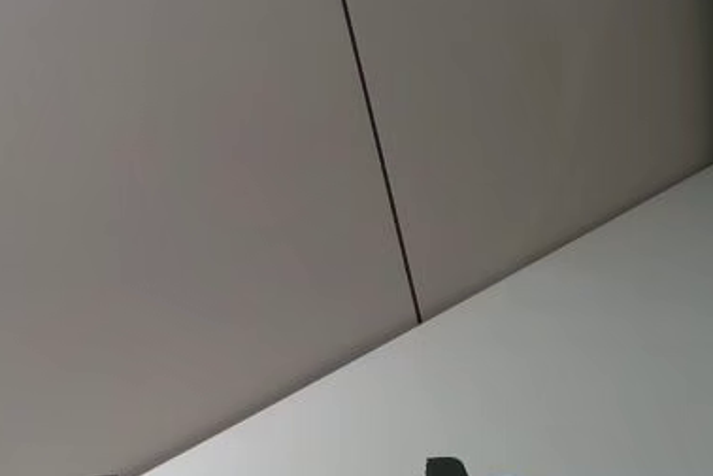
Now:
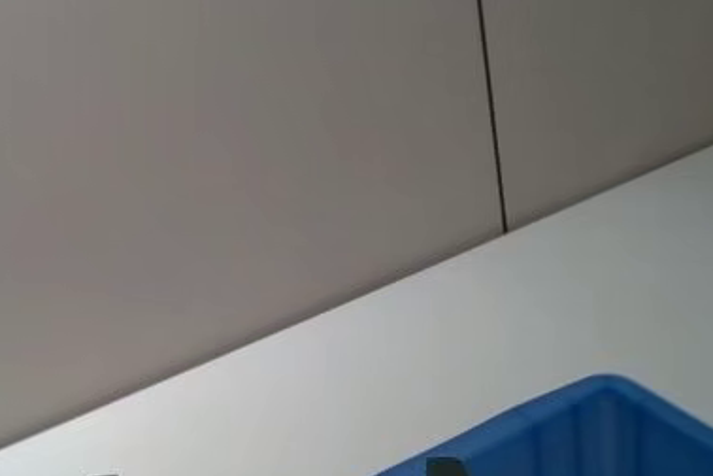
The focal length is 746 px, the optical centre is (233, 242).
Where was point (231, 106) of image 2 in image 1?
[124, 229]
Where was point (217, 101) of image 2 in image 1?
[110, 224]
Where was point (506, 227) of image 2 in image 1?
[419, 317]
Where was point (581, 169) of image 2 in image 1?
[479, 259]
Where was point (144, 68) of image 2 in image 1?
[31, 199]
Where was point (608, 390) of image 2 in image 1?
out of view
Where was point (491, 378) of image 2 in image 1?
out of view
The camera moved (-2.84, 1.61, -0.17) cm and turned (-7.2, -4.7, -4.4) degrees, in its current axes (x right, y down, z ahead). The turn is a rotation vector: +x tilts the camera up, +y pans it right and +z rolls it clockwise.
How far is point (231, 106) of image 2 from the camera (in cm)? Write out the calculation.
In image 1: (124, 229)
Lens distortion: small
Without the rotation = (124, 229) rotated by (7.2, 4.7, 4.4) degrees = (190, 129)
Disparity in x = 190 − 231 = -41 px
Pixels from centre = 190 − 233 = -43 px
Depth = (focal length × move right − pixels from centre × move ahead) / disparity = (746 × (-2.84) − (-43) × (-0.17)) / (-41) = (-2118.64 − 7.31) / (-41) = -2125.95 / (-41) = 51.9 cm
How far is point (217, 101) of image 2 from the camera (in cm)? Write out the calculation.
In image 1: (110, 224)
Lens distortion: small
Without the rotation = (110, 224) rotated by (7.2, 4.7, 4.4) degrees = (176, 123)
Disparity in x = 176 − 217 = -41 px
Pixels from centre = 176 − 233 = -57 px
Depth = (focal length × move right − pixels from centre × move ahead) / disparity = (746 × (-2.84) − (-57) × (-0.17)) / (-41) = (-2118.64 − 9.69) / (-41) = -2128.33 / (-41) = 51.9 cm
